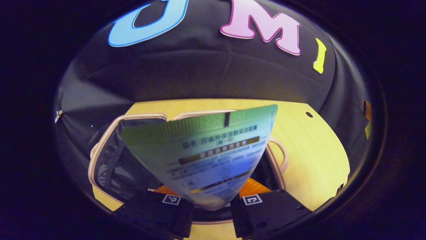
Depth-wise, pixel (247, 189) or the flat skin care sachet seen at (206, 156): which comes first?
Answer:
the flat skin care sachet seen at (206, 156)
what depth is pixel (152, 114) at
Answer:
around 301 mm
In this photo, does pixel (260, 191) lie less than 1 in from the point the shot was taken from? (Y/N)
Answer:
N
